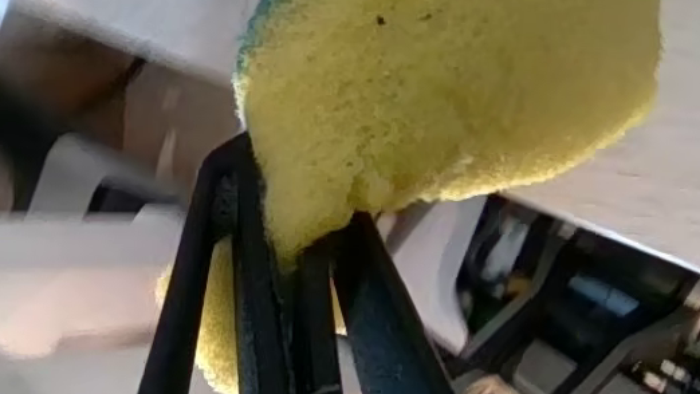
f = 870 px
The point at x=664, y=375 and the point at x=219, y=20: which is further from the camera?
the point at x=664, y=375
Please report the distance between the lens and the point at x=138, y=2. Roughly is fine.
about 438 mm
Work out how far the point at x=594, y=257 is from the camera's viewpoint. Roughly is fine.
about 1091 mm
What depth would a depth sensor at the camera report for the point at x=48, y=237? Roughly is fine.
about 396 mm
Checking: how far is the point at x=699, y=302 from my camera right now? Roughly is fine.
about 1058 mm
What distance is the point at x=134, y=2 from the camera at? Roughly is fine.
about 442 mm
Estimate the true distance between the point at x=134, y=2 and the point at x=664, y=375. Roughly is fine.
about 920 mm
